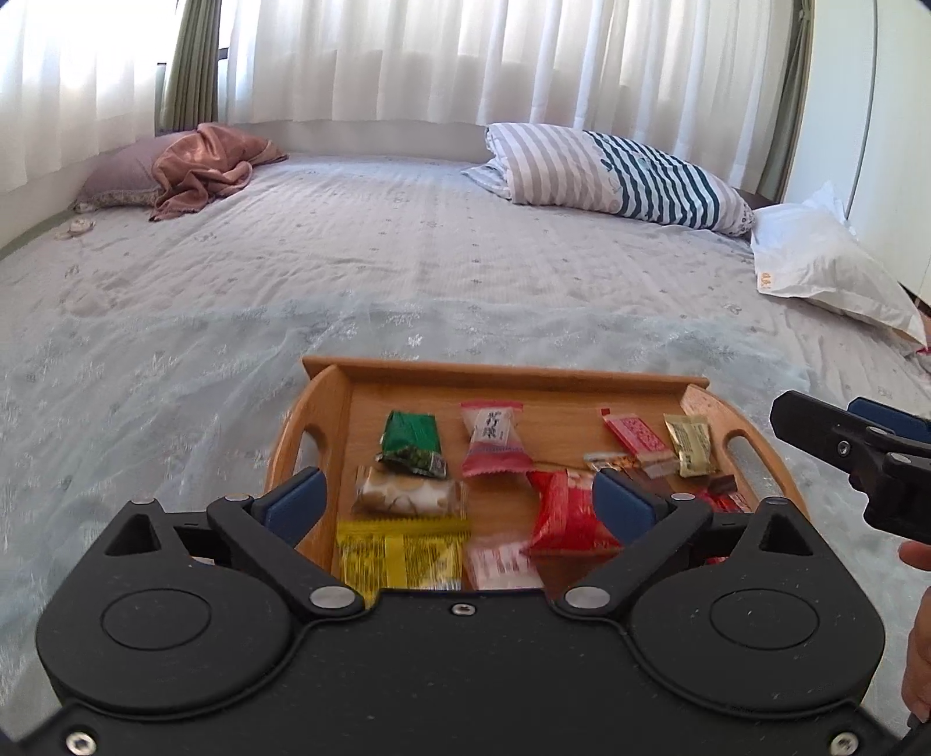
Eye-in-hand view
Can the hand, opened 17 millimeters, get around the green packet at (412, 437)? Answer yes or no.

No.

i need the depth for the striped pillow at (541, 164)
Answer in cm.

Approx. 100.9 centimeters.

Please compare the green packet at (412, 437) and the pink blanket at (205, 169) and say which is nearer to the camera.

The green packet.

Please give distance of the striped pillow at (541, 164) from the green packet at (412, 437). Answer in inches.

Approx. 37.6 inches.

